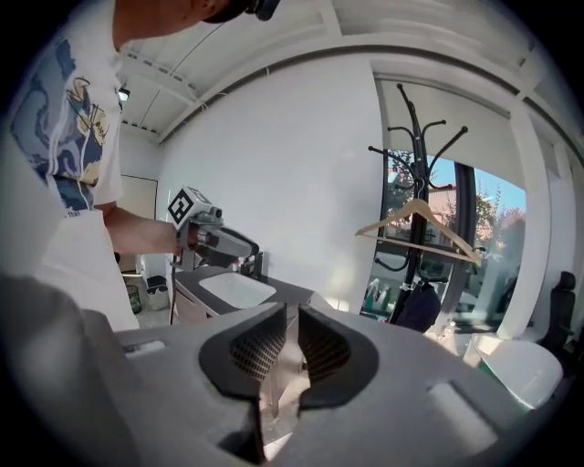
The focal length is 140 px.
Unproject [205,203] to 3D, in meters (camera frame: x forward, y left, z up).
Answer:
(0.240, 0.171, 0.062)

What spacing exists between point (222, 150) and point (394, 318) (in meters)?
1.75

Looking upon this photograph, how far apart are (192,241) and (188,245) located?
0.01m

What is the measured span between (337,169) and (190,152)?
1965 millimetres

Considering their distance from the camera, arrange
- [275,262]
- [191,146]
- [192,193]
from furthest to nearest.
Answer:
[191,146] > [275,262] > [192,193]

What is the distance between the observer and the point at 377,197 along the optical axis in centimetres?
65.1

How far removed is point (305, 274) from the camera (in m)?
0.83

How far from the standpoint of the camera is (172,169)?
1722mm

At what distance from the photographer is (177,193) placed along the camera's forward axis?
21.1 centimetres

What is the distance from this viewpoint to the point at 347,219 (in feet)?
2.37

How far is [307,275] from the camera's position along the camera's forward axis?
822 mm

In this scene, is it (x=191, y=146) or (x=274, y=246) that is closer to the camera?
(x=274, y=246)

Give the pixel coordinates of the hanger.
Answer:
[415,228]

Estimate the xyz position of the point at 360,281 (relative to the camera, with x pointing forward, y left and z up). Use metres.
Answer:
(0.697, -0.375, -0.256)

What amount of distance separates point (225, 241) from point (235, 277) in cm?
76.4

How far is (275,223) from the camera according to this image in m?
0.91

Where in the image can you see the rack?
[415, 154]

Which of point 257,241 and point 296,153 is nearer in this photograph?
point 296,153

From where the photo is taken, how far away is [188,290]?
588mm
